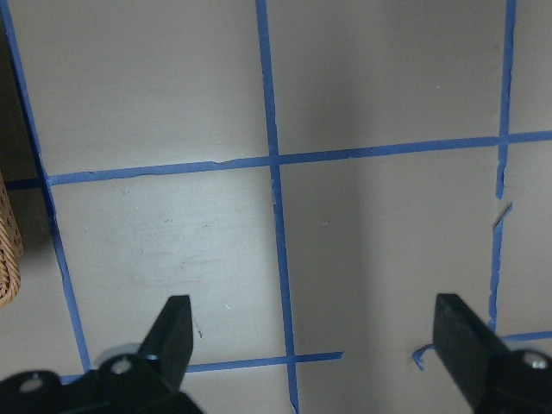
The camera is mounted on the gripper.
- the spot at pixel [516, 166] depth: 0.425 m
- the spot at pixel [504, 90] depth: 0.405 m
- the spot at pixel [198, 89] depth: 0.394 m
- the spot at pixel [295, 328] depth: 0.466 m
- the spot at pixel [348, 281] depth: 0.453 m
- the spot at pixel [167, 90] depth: 0.393 m
